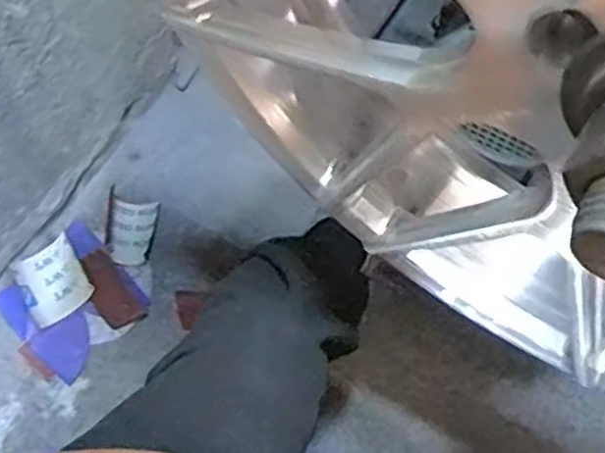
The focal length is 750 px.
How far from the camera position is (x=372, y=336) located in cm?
89.0

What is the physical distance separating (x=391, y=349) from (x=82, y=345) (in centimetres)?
36.9

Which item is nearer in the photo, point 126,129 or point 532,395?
point 532,395

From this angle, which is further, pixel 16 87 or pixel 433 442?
pixel 433 442

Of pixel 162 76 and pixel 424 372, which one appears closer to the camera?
pixel 424 372

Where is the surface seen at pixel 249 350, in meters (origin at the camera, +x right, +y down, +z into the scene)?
(-0.032, 0.076, 0.455)

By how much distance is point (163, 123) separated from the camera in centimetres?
102.5

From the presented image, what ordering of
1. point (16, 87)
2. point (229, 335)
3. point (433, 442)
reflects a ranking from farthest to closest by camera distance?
1. point (433, 442)
2. point (16, 87)
3. point (229, 335)

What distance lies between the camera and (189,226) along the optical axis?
3.159ft

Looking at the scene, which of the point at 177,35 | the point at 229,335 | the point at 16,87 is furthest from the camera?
the point at 177,35

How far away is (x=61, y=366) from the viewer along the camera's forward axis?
0.889 meters

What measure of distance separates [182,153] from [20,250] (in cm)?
24.2

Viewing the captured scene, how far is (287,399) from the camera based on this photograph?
456 millimetres

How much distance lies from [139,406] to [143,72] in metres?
0.597

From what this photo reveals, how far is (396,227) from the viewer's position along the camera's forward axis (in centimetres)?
48.9

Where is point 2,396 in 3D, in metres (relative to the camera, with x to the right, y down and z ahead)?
(-0.347, 0.197, 0.871)

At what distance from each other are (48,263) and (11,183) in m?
0.125

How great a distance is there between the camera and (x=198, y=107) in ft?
3.383

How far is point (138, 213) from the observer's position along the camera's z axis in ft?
3.148

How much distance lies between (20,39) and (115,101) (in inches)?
8.26

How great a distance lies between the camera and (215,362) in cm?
45.4

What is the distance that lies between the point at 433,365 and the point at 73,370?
0.431m

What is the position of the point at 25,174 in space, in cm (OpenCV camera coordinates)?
(-31.4, -5.9, 85.0)
